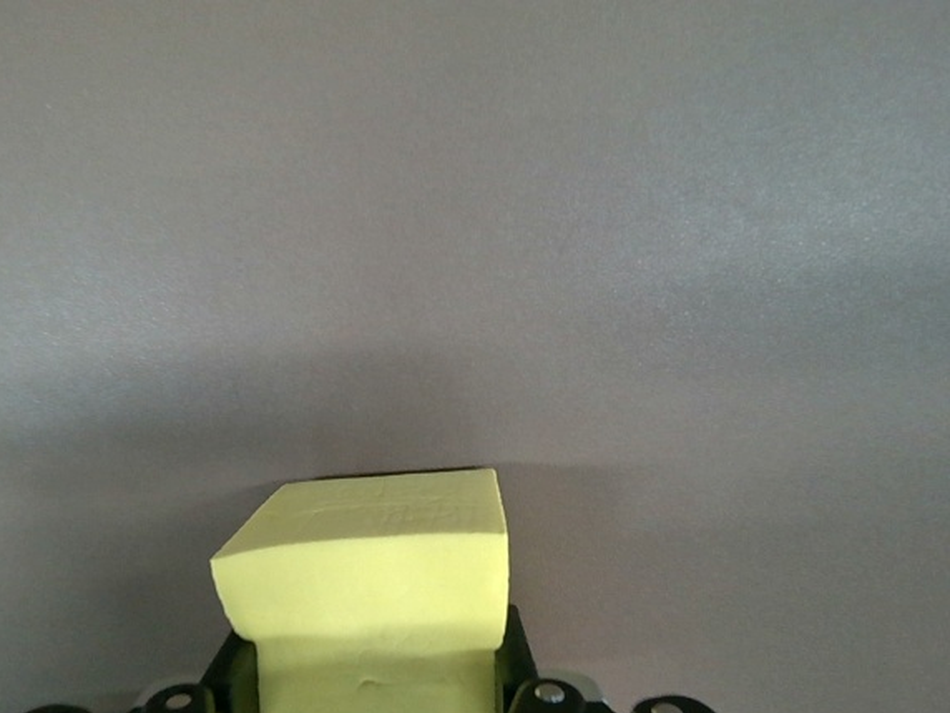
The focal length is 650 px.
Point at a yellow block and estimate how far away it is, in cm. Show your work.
Pixel: (364, 585)
Opposite edges: (258, 647), (502, 631)
Apparent span = √((502 − 258)² + (647 − 631)²) = 245 px
Physical span ≈ 5.2 cm
Depth = focal length × physical span / apparent span = 650 × 5.2 / 245 = 13.8 cm
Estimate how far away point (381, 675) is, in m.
0.136
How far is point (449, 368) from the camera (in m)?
0.194
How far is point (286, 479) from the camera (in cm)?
20.2
